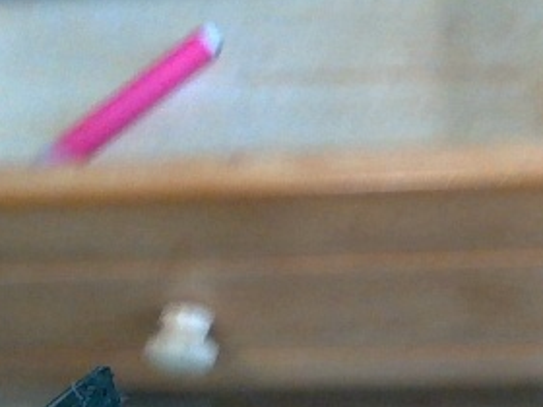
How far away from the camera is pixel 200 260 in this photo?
24.8 centimetres

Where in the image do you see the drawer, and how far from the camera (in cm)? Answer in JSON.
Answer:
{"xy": [239, 264], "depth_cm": 24.8}

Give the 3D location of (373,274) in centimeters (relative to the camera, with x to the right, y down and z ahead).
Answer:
(3.3, 2.3, 24.5)

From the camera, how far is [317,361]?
0.994ft

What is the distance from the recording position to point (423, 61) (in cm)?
37.2

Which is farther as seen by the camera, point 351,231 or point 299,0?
point 299,0

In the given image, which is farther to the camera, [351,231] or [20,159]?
[20,159]

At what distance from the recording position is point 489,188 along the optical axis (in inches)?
8.02

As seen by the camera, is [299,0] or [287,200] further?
[299,0]

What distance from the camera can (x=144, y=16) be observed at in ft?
1.42

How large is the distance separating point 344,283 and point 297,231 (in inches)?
1.27

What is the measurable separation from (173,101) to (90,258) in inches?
6.02

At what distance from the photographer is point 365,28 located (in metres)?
0.39

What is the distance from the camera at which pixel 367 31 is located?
391mm

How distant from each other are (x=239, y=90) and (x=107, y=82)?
0.234ft

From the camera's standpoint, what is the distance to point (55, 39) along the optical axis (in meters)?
0.43

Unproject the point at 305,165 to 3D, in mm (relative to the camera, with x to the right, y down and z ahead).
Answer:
(10, -10, 212)

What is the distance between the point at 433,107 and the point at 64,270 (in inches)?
7.14
